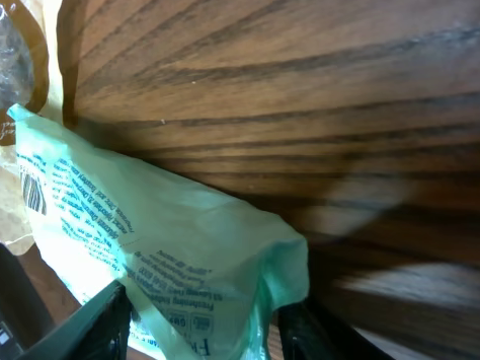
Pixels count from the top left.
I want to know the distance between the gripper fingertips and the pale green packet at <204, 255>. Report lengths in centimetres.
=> Around 2.3 cm.
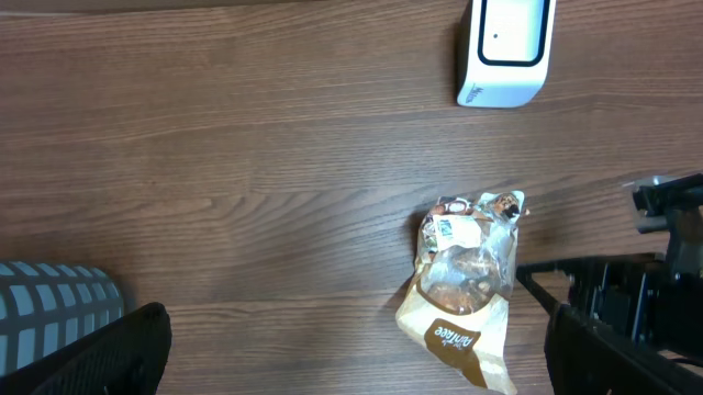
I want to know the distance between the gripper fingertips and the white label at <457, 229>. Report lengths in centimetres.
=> Around 26.3 cm.
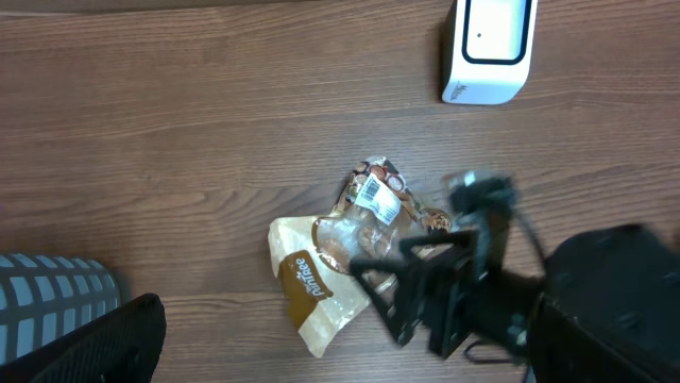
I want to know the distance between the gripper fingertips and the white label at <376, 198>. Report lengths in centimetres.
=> Around 28.6 cm.
